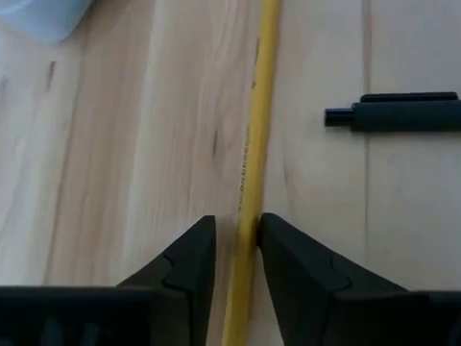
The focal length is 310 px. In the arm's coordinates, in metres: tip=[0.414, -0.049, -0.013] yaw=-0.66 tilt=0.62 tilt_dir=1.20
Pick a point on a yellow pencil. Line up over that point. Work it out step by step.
Yellow pencil: at (251, 153)
Spot straight below the gripper: (241, 230)
Offset right in the image ≈ 0.005 m
Offset up in the image ≈ 0.025 m
Image right, in the arm's axes = (cos(yaw), sin(yaw)) = (cos(-0.66), sin(-0.66)) = (0.790, -0.613)
Image up, in the arm's axes = (-sin(yaw), cos(yaw)) = (0.613, 0.790)
Move = offset right * image right + offset up * image up = 0.005 * (0.790, -0.613) + 0.025 * (0.613, 0.790) = (0.019, 0.017) m
Goal = tip + move = (0.414, -0.049) + (0.019, 0.017) = (0.433, -0.032) m
Length of the move = sqrt(0.019^2 + 0.017^2) = 0.025 m
Lined up before the move (within 0.02 m)? 0.025 >= 0.02, so no
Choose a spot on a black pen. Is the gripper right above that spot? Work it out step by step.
Black pen: at (427, 111)
Spot straight below the gripper: (241, 230)
Offset right in the image ≈ 0.059 m
Offset up in the image ≈ 0.033 m
Image right, in the arm's axes = (cos(yaw), sin(yaw)) = (cos(-0.66), sin(-0.66)) = (0.790, -0.613)
Image up, in the arm's axes = (-sin(yaw), cos(yaw)) = (0.613, 0.790)
Move = offset right * image right + offset up * image up = 0.059 * (0.790, -0.613) + 0.033 * (0.613, 0.790) = (0.067, -0.010) m
Goal = tip + move = (0.414, -0.049) + (0.067, -0.010) = (0.481, -0.059) m
Length of the move = sqrt(0.067^2 + (-0.010)^2) = 0.068 m
Lined up (within 0.02 m)? 0.068 >= 0.02, so no
